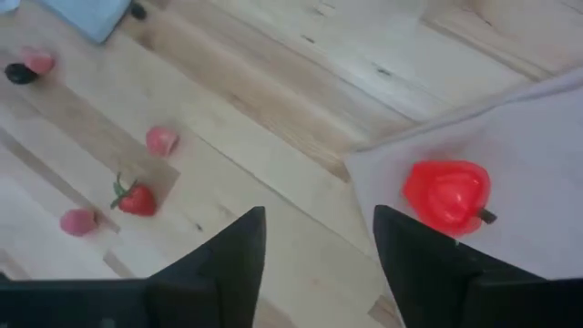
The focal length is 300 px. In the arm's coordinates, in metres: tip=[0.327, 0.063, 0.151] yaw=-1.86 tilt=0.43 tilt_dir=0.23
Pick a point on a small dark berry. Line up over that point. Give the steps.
Small dark berry: pixel (19, 73)
Spot straight below the gripper: (343, 186)
Offset right in the image ≈ -0.359 m
Offset up in the image ≈ 0.124 m
Image right, in the arm's axes = (cos(yaw), sin(yaw)) = (cos(-1.86), sin(-1.86)) = (-0.285, -0.958)
Image up, in the arm's axes = (-sin(yaw), cos(yaw)) = (0.958, -0.285)
Move = offset right * image right + offset up * image up = -0.359 * (-0.285, -0.958) + 0.124 * (0.958, -0.285) = (0.221, 0.309) m
Target = tip + move = (0.327, 0.063) + (0.221, 0.309) = (0.548, 0.372) m
Length of the move = sqrt(0.221^2 + 0.309^2) = 0.380 m
Lined up already (within 0.02 m)? 0.380 >= 0.02, so no
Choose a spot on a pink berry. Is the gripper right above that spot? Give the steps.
Pink berry: pixel (77, 220)
Spot straight below the gripper: (343, 186)
Offset right in the image ≈ -0.273 m
Offset up in the image ≈ -0.037 m
Image right, in the arm's axes = (cos(yaw), sin(yaw)) = (cos(-1.86), sin(-1.86)) = (-0.285, -0.958)
Image up, in the arm's axes = (-sin(yaw), cos(yaw)) = (0.958, -0.285)
Move = offset right * image right + offset up * image up = -0.273 * (-0.285, -0.958) + (-0.037) * (0.958, -0.285) = (0.042, 0.272) m
Target = tip + move = (0.327, 0.063) + (0.042, 0.272) = (0.369, 0.335) m
Length of the move = sqrt(0.042^2 + 0.272^2) = 0.275 m
Lined up (within 0.02 m)? 0.275 >= 0.02, so no
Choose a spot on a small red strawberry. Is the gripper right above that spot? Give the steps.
Small red strawberry: pixel (134, 201)
Spot straight below the gripper: (343, 186)
Offset right in the image ≈ -0.200 m
Offset up in the image ≈ -0.016 m
Image right, in the arm's axes = (cos(yaw), sin(yaw)) = (cos(-1.86), sin(-1.86)) = (-0.285, -0.958)
Image up, in the arm's axes = (-sin(yaw), cos(yaw)) = (0.958, -0.285)
Move = offset right * image right + offset up * image up = -0.200 * (-0.285, -0.958) + (-0.016) * (0.958, -0.285) = (0.042, 0.196) m
Target = tip + move = (0.327, 0.063) + (0.042, 0.196) = (0.369, 0.259) m
Length of the move = sqrt(0.042^2 + 0.196^2) = 0.200 m
Lined up (within 0.02 m)? 0.200 >= 0.02, so no
